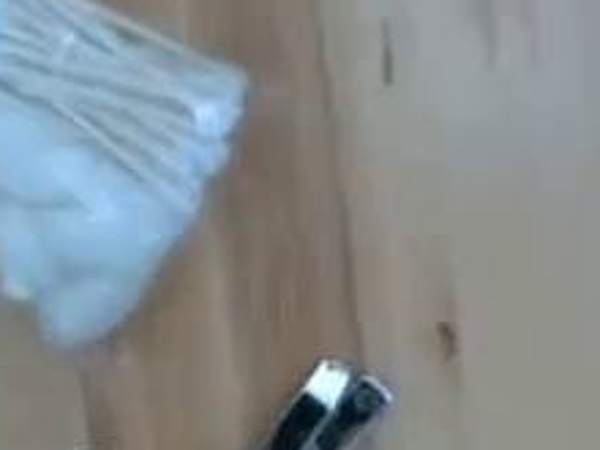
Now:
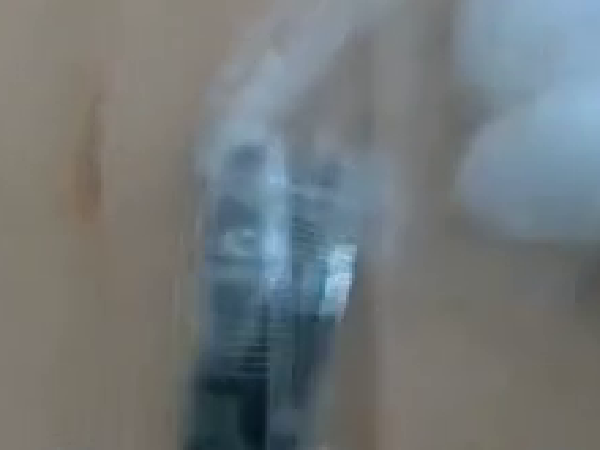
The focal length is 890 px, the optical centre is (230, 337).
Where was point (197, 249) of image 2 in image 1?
out of view
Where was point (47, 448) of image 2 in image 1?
out of view
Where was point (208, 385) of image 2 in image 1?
out of view
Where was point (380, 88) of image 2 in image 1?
out of view
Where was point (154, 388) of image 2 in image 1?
out of view
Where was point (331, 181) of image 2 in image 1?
out of view
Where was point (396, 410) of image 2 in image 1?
out of view
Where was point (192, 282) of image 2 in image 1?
out of view
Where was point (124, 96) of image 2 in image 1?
out of view
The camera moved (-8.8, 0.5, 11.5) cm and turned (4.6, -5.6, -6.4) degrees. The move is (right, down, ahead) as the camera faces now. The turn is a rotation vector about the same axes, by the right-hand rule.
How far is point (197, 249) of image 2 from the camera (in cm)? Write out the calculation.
In image 1: out of view, so can't triangulate
Estimated depth: about 13.9 cm
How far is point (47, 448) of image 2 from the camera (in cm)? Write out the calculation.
In image 1: out of view, so can't triangulate
Estimated depth: about 14.6 cm
